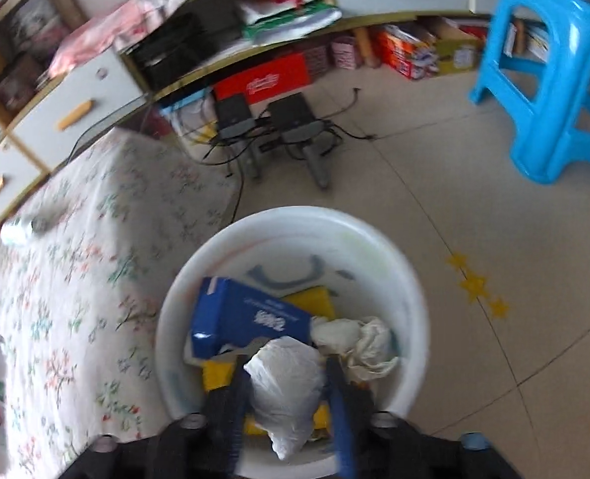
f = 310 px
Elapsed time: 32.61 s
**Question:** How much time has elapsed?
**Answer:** 32.61 s

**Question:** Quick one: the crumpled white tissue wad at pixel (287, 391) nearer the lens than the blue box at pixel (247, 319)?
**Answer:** Yes.

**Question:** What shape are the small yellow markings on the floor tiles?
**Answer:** Stars

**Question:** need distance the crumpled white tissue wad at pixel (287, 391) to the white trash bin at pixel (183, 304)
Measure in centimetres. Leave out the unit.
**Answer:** 15

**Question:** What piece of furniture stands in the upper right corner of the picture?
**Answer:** A blue plastic stool

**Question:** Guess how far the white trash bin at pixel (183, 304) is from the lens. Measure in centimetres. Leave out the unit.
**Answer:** 22

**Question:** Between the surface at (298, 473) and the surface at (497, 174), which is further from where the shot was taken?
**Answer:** surface at (497, 174)

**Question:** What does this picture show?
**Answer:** A gripper holds a crumpled white wad over a white bin containing a blue box and other items, on a tiled floor beside a patterned cloth and a blue stool.

